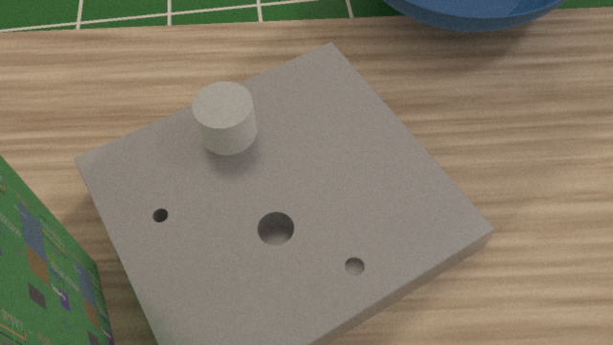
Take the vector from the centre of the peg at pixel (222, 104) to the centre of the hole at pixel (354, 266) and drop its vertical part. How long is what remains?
9.6 centimeters

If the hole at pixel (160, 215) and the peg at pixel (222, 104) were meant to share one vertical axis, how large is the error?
5.6 centimeters

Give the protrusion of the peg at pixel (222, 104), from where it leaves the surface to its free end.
2.2 centimeters

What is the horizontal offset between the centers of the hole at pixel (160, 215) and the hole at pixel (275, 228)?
5.4 centimeters

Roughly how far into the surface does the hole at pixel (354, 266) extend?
0.5 centimeters

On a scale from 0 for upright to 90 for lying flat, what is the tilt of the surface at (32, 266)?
0°

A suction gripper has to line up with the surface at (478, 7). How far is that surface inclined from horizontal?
0°

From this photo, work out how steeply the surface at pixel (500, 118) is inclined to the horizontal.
0°

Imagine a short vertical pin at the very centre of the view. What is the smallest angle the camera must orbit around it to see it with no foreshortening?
58°

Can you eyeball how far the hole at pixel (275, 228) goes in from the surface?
1.3 centimeters

